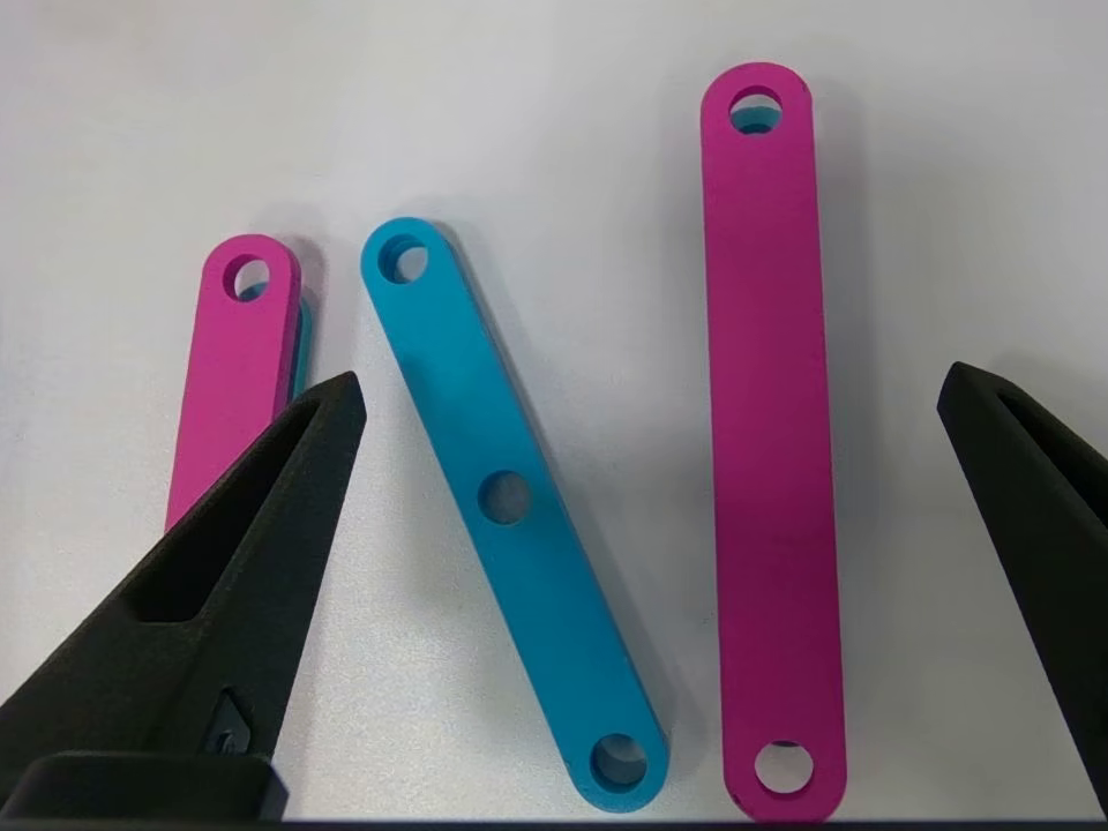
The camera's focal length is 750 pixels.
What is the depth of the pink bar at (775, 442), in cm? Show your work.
True size ≈ 1.9 cm
Edges: (713, 445), (830, 440)
Apparent size = √((830 - 713)² + (445 - 440)²) = 117 px
Distance from the camera = focal length × true size / apparent size = 750 × 1.9 / 117 = 12.2 cm
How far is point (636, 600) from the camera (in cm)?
13.8
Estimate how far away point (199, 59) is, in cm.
16.6
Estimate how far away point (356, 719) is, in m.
0.14
